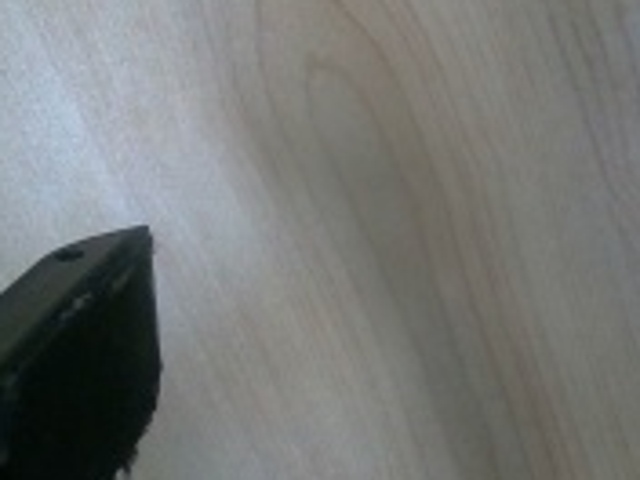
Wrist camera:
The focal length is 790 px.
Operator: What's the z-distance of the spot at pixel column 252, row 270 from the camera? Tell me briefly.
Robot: The distance from the camera to the spot at pixel column 252, row 270 is 6.6 inches.
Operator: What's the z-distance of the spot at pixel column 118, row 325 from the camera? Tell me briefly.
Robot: The distance from the camera to the spot at pixel column 118, row 325 is 3.6 inches.
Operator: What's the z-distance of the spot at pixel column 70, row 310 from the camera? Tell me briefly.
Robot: The distance from the camera to the spot at pixel column 70, row 310 is 3.1 inches.
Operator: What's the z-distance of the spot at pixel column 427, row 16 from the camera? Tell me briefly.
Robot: The distance from the camera to the spot at pixel column 427, row 16 is 6.1 inches.
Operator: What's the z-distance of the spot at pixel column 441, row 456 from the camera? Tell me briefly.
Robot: The distance from the camera to the spot at pixel column 441, row 456 is 7.0 inches.
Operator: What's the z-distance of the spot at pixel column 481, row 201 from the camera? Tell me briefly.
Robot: The distance from the camera to the spot at pixel column 481, row 201 is 6.5 inches.
